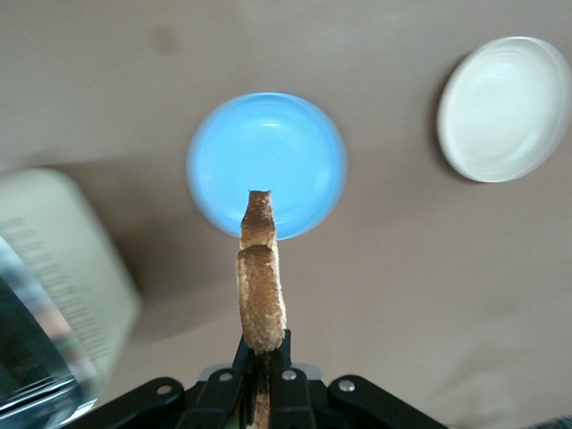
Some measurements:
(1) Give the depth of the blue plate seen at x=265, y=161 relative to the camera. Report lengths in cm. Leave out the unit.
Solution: 47.2
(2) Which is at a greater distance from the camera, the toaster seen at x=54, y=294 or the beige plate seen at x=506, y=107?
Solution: beige plate
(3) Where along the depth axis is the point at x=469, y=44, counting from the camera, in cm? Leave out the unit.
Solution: 47.4
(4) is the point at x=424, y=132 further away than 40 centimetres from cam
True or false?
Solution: True.
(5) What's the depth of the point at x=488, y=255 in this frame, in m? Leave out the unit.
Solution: 0.587
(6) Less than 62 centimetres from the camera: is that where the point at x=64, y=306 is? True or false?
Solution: True.
